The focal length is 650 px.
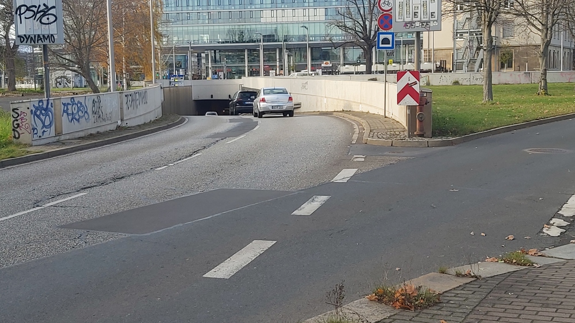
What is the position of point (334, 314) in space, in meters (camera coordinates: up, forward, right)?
(-1.16, 4.93, 0.36)

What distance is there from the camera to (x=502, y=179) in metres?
11.5

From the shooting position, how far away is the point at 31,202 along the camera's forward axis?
10.2 metres

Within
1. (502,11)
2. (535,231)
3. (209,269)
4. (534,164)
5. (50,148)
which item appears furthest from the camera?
(502,11)

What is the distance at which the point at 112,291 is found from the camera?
589cm

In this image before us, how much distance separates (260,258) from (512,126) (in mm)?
15177

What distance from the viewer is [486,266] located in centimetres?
633

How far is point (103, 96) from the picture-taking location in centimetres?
2184

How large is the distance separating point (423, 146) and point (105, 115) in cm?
1133

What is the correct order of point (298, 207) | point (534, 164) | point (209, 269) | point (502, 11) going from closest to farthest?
point (209, 269)
point (298, 207)
point (534, 164)
point (502, 11)

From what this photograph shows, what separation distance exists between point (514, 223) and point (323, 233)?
8.26 feet

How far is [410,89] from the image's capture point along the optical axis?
1642 cm

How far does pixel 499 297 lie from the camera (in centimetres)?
514

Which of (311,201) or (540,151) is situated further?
(540,151)

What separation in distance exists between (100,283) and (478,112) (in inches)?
795

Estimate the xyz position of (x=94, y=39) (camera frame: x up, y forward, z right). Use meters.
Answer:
(8.11, 43.25, -12.90)

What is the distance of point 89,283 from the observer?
6.16 metres

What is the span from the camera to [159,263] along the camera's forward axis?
6.78 metres

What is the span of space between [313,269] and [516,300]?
2.11 meters

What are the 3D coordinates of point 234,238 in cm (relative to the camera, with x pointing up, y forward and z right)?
(-92, 774, -63)

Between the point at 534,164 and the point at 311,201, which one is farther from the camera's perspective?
the point at 534,164

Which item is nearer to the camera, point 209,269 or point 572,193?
point 209,269

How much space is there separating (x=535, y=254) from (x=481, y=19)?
28.2 meters
